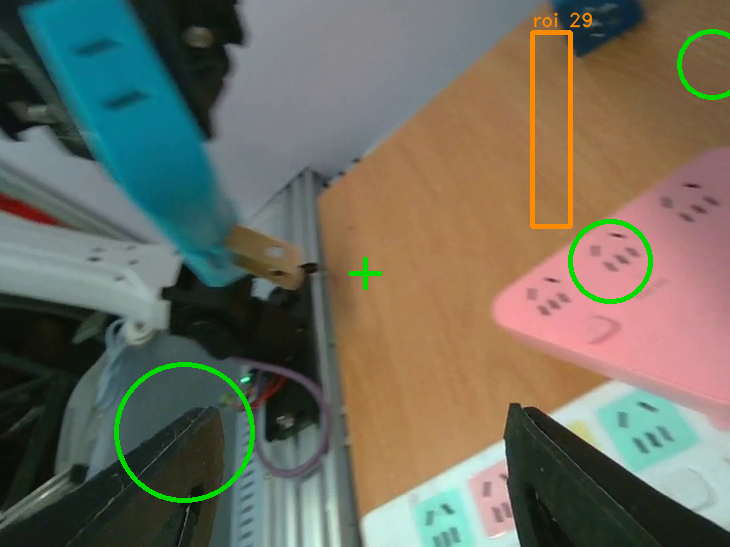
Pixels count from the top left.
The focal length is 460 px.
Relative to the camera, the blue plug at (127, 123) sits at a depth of 3.0 in.
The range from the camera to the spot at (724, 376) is 7.4 in.
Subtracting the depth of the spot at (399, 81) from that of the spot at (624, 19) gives -9.1 in.
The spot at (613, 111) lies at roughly 14.4 in from the camera.
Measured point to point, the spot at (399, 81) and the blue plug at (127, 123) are 23.6 in apart.
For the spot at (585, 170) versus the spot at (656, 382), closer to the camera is the spot at (656, 382).
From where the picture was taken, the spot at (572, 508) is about 2.6 in away.
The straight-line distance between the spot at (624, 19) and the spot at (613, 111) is 3.7 in.
